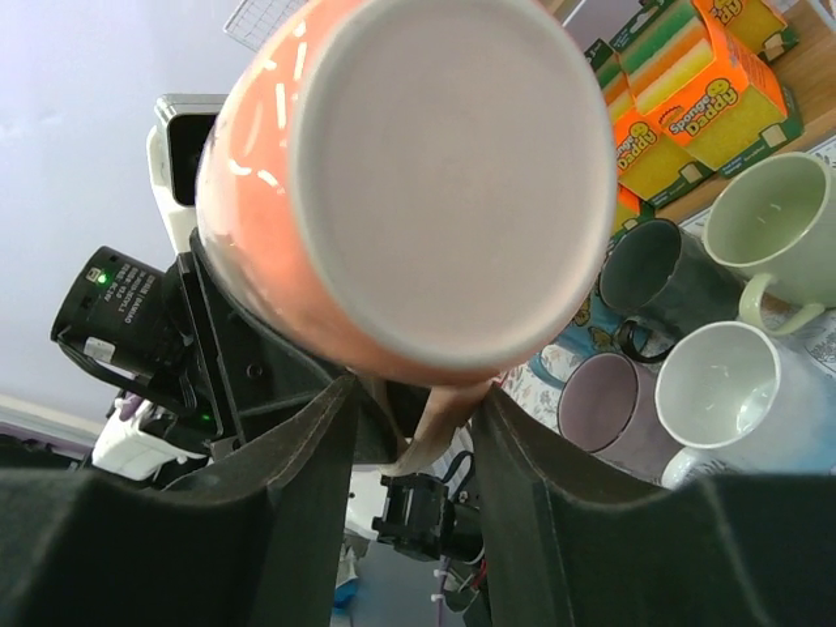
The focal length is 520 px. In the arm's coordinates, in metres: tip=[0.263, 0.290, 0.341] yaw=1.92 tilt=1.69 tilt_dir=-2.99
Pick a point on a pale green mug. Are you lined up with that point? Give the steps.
Pale green mug: at (771, 227)
Spot straight below the gripper: (422, 389)
Gap right in the picture ≈ 0.082 m
Gap up in the picture ≈ 0.245 m
Picture right, in the arm's axes = (cos(yaw), sin(yaw)) = (cos(1.92), sin(1.92)) = (-0.342, 0.940)
Picture up, in the arm's axes = (-sin(yaw), cos(yaw)) = (-0.940, -0.342)
Move = gap right × picture right + gap up × picture up = 0.082 × (-0.342, 0.940) + 0.245 × (-0.940, -0.342) = (-0.258, -0.007) m
New position = tip + move = (0.263, 0.290) + (-0.258, -0.007) = (0.005, 0.283) m
Distance to move = √((-0.258)² + (-0.007)²) = 0.258 m
Lined up (within 0.02 m)? 0.258 ≥ 0.02, so no
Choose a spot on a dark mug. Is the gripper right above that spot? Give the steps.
Dark mug: at (674, 274)
Spot straight below the gripper: (422, 389)
Gap right in the picture ≈ 0.015 m
Gap up in the picture ≈ 0.238 m
Picture right, in the arm's axes = (cos(yaw), sin(yaw)) = (cos(1.92), sin(1.92)) = (-0.342, 0.940)
Picture up, in the arm's axes = (-sin(yaw), cos(yaw)) = (-0.940, -0.342)
Move = gap right × picture right + gap up × picture up = 0.015 × (-0.342, 0.940) + 0.238 × (-0.940, -0.342) = (-0.229, -0.067) m
New position = tip + move = (0.263, 0.290) + (-0.229, -0.067) = (0.034, 0.223) m
Distance to move = √((-0.229)² + (-0.067)²) = 0.239 m
Lined up (within 0.02 m)? 0.239 ≥ 0.02, so no
